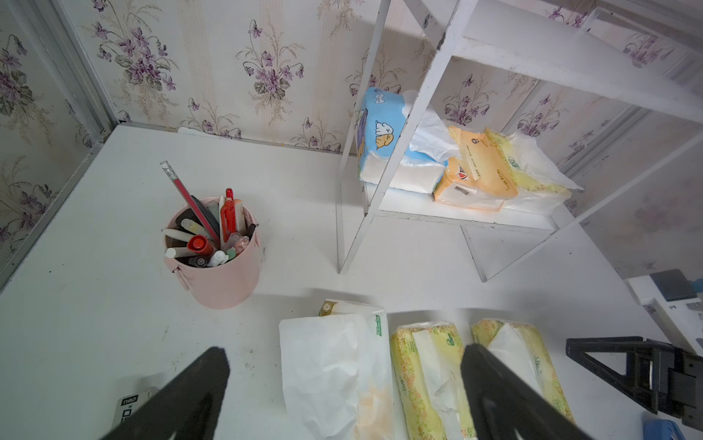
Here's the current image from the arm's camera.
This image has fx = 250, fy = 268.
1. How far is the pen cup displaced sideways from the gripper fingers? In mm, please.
Left 149mm
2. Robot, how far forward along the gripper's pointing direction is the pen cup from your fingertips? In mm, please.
~162mm
